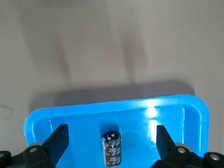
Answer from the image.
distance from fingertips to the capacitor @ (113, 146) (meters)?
0.066 m
